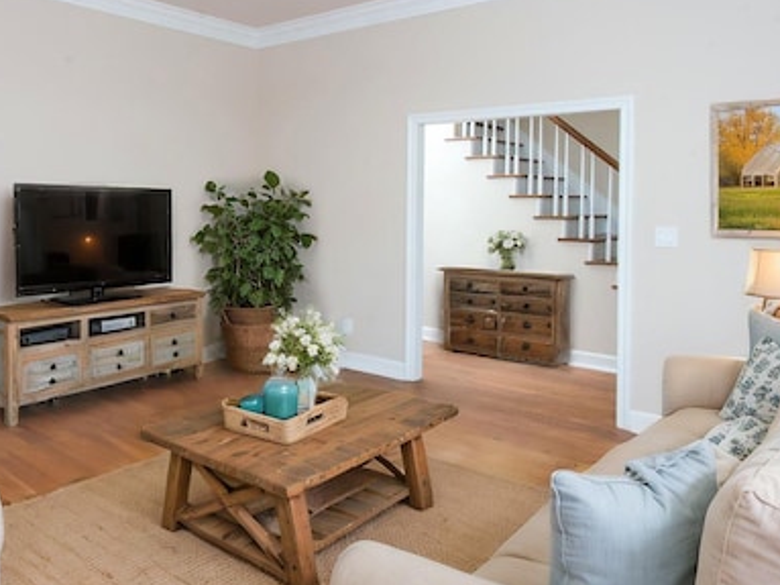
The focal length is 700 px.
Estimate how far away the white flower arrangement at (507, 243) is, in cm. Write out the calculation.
Edge pixels: (487, 242), (527, 242)
Physical size ≈ 37.2 cm
Size in pixels = 527 - 487 = 40 px
Depth = focal length × physical size / size in pixels = 700 × 37.2 / 40 = 651.0 cm
